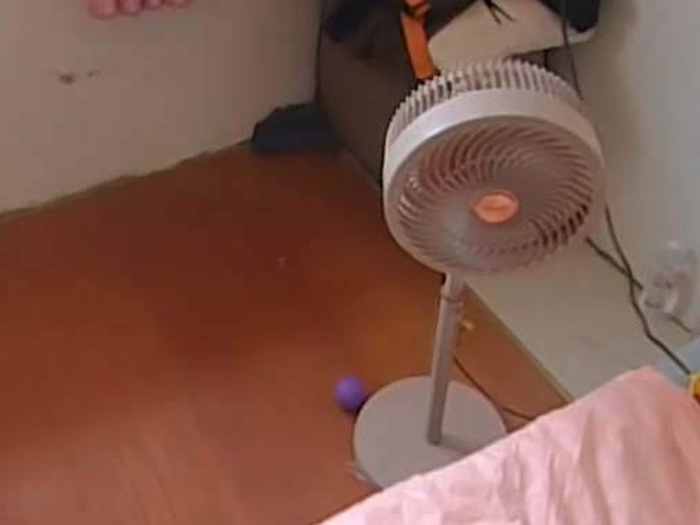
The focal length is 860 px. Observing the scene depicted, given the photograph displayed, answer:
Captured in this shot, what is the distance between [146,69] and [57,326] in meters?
0.724

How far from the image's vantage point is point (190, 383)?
1847 millimetres

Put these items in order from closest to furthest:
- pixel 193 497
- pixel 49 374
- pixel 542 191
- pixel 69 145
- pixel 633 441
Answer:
1. pixel 542 191
2. pixel 633 441
3. pixel 193 497
4. pixel 49 374
5. pixel 69 145

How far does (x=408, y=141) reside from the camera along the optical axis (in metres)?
1.099

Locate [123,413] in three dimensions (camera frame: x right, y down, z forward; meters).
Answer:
(-0.472, 0.316, 1.793)

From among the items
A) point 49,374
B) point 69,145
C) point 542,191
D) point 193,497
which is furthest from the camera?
point 69,145

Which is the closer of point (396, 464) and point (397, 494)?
point (397, 494)

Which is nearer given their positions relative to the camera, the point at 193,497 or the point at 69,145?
the point at 193,497

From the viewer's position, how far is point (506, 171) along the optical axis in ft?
3.579

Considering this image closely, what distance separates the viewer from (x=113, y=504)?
1662 mm

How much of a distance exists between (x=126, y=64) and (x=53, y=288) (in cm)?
60.7

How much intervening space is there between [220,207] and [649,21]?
1214mm

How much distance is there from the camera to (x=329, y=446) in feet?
5.790

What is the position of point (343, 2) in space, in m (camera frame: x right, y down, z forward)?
(-0.016, -0.606, 1.990)

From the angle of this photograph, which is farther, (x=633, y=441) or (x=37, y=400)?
(x=37, y=400)

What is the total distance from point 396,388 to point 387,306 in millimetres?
470

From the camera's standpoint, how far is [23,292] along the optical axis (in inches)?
79.28

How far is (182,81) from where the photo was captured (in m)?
2.305

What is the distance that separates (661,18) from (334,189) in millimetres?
956

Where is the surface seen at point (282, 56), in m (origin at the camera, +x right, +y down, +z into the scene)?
(-0.185, -0.570, 2.368)

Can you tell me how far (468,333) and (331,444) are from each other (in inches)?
18.97

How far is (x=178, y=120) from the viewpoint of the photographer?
2.364 metres

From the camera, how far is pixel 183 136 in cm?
239.9
